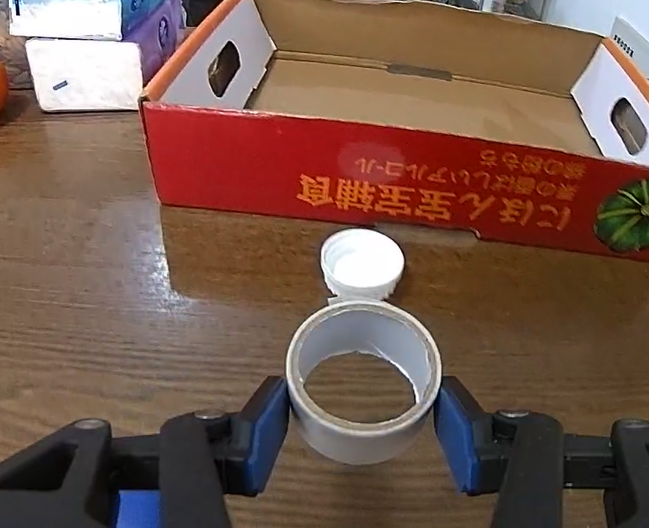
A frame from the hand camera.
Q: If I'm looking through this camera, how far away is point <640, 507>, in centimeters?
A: 6.3
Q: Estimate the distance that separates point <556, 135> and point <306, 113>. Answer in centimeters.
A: 20.0
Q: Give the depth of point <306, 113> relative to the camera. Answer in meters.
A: 0.405
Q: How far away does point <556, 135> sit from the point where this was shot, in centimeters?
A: 40.7
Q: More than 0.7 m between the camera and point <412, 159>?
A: Nope.
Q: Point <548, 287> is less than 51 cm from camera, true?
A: Yep.
